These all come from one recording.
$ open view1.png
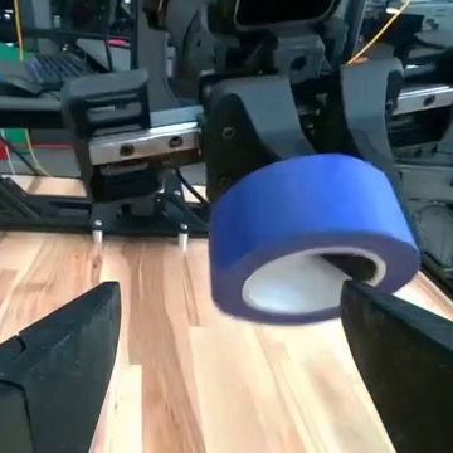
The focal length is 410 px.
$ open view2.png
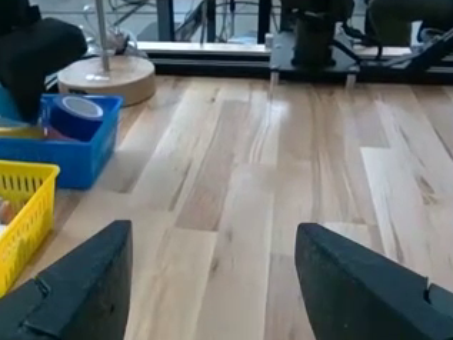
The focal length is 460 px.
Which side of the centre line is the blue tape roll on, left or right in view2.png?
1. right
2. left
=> 2
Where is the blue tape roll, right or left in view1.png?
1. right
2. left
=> 1
